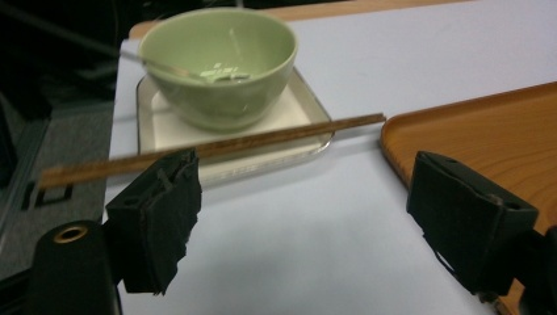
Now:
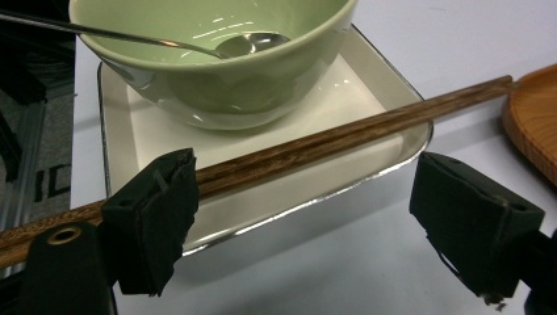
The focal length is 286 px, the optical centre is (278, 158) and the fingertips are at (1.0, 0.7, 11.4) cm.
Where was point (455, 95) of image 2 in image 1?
[348, 120]
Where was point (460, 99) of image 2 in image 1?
[350, 122]
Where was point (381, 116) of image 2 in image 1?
[303, 125]
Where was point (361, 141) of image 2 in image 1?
[290, 138]
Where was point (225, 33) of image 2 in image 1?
[221, 74]
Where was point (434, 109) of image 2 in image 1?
[334, 126]
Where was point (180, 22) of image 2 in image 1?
[195, 63]
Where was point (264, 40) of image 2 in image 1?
[244, 80]
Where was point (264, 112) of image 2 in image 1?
[237, 116]
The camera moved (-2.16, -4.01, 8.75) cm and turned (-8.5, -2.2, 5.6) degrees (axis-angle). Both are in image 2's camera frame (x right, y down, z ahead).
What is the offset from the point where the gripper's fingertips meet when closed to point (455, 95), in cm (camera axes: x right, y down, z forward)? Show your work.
Match in image 1: (348, 120)
Lens distortion: small
Corrected for the turn = (348, 120) rotated by (8.5, 2.2, -5.6) degrees = (356, 67)
Parallax in x = 356 − 455 = -99 px
Pixels from centre = 356 − 278 = 78 px
Depth = (focal length × move right − pixels from centre × move ahead) / parallax = (286 × (-2.16) − 78 × 8.75) / (-99) = (-617.76 − 682.5) / (-99) = -1300.26 / (-99) = 13.1 cm
Right of the camera = (x − centre x) × depth / focal length = (455 − 278) × 13.1 / 286 = 8.1 cm
Down from the camera = (y − centre y) × depth / focal length = (95 − 158) × 13.1 / 286 = -2.9 cm
From the fingertips = (right, down, depth) − fingertips = (8.1, -2.9, 13.1) − (1.0, 0.7, 11.4) = (7.1, -3.6, 1.7) cm
Between the fingers? no
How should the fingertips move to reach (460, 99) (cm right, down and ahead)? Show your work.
Match in image 1: (350, 122)
Lens distortion: small
Corrected for the turn = (350, 122) rotated by (8.5, 2.2, -5.6) degrees = (358, 69)
Parallax in x = 358 − 460 = -102 px
Pixels from centre = 358 − 278 = 80 px
Depth = (focal length × move right − pixels from centre × move ahead) / parallax = (286 × (-2.16) − 80 × 8.75) / (-102) = (-617.76 − 700) / (-102) = -1317.76 / (-102) = 12.9 cm
Right of the camera = (x − centre x) × depth / focal length = (460 − 278) × 12.9 / 286 = 8.2 cm
Down from the camera = (y − centre y) × depth / focal length = (99 − 158) × 12.9 / 286 = -2.7 cm
From the fingertips = (right, down, depth) − fingertips = (8.2, -2.7, 12.9) − (1.0, 0.7, 11.4) = (7.2, -3.4, 1.5) cm
Between the fingers? no
